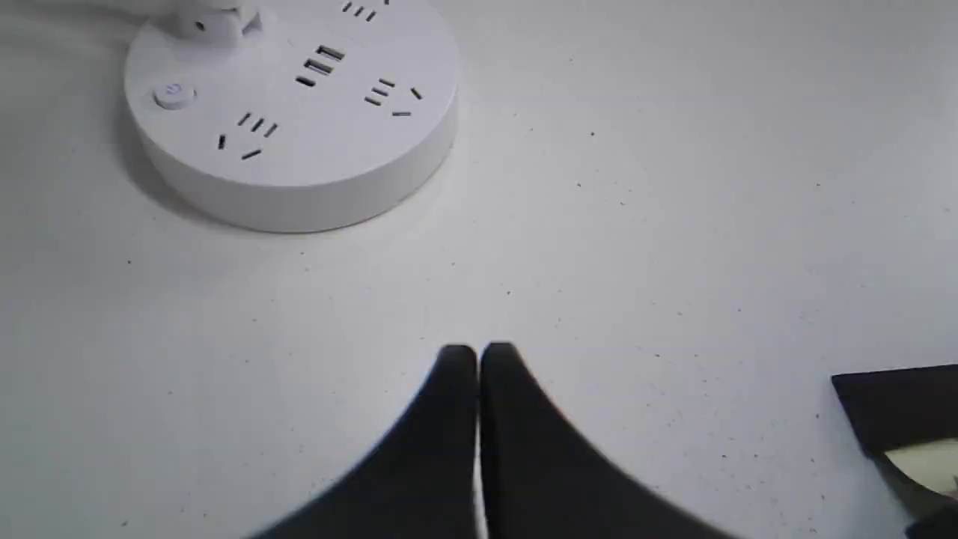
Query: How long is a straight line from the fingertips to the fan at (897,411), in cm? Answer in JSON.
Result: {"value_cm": 22.4}
